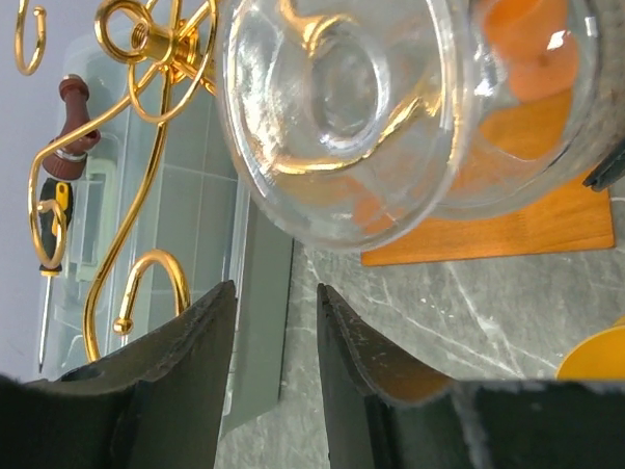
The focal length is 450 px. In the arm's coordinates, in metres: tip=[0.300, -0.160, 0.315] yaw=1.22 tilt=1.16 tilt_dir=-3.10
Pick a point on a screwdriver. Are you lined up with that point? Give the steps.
Screwdriver: pixel (55, 189)
Going straight down, the gripper lands at: (523, 295)
Gap right in the picture ≈ -0.364 m
Gap up in the picture ≈ 0.101 m
Picture right, in the arm's axes = (cos(yaw), sin(yaw)) = (cos(1.22), sin(1.22)) = (0.344, 0.939)
Picture up, in the arm's axes = (-sin(yaw), cos(yaw)) = (-0.939, 0.344)
Move = gap right × picture right + gap up × picture up = -0.364 × (0.344, 0.939) + 0.101 × (-0.939, 0.344) = (-0.220, -0.307) m
Target = tip + move = (0.300, -0.160) + (-0.220, -0.307) = (0.080, -0.467) m
Distance to move = √((-0.220)² + (-0.307)²) = 0.378 m
Lined up (within 0.02 m)? 0.378 ≥ 0.02, so no
